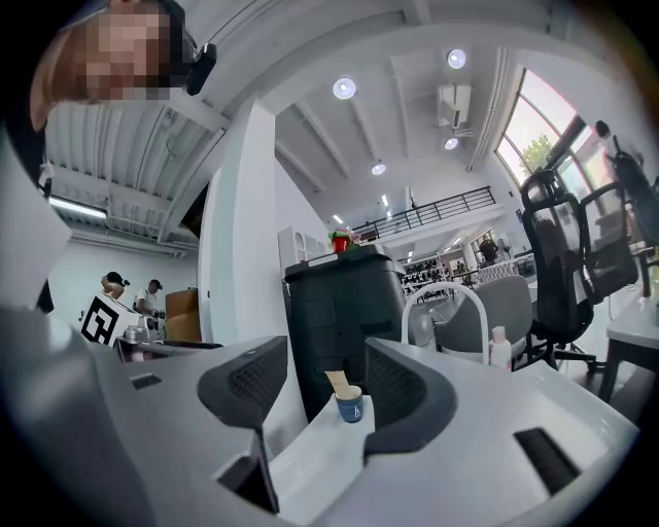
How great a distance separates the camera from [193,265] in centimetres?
323.2

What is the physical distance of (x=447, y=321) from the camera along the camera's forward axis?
21.33 inches

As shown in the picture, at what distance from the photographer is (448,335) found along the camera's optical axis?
21.06 inches

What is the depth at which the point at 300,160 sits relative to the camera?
16.641ft

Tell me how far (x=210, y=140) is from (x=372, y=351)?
6.504 ft

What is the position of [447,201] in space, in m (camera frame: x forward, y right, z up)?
(4.961, 4.562, 2.285)

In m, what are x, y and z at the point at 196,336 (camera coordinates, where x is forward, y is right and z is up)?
(1.089, -1.228, -0.701)

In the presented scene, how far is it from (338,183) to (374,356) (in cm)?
696.6

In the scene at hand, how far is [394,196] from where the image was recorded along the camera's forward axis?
19.371ft

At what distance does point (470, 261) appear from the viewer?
184.95 inches

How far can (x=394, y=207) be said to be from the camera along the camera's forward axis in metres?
6.18

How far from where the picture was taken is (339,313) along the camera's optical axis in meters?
0.62

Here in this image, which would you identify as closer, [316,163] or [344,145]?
[344,145]

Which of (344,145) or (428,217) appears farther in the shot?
(428,217)

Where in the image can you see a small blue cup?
[350,405]

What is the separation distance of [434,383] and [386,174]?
6.74m

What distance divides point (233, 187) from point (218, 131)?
1.17 meters
